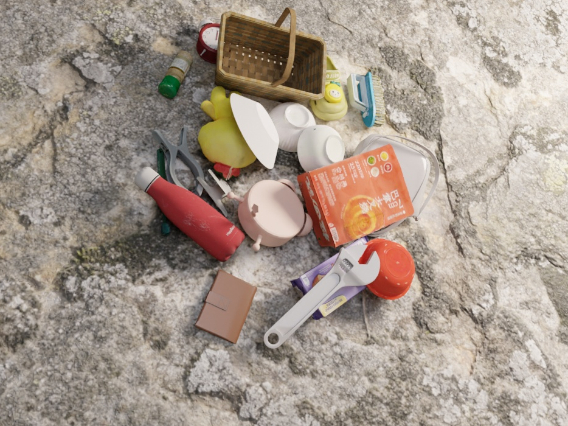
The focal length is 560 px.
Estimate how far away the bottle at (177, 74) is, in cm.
122.0
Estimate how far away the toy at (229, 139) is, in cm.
117.4
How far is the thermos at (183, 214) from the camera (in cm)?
107.9
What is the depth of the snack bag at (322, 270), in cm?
113.0
